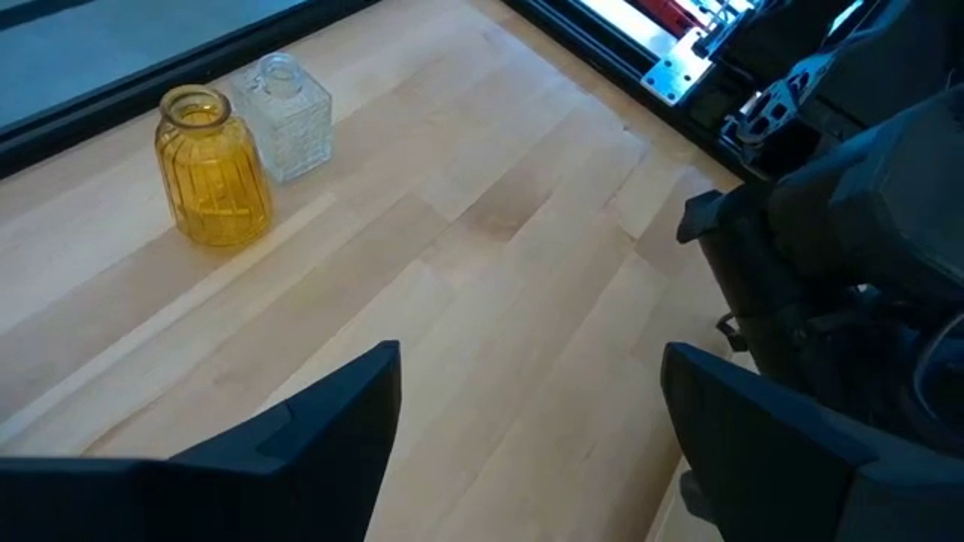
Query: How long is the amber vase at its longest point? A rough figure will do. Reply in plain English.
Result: The maximum extent of the amber vase is roughly 11 centimetres.
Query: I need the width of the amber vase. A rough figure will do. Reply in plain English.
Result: The amber vase is roughly 6 centimetres across.
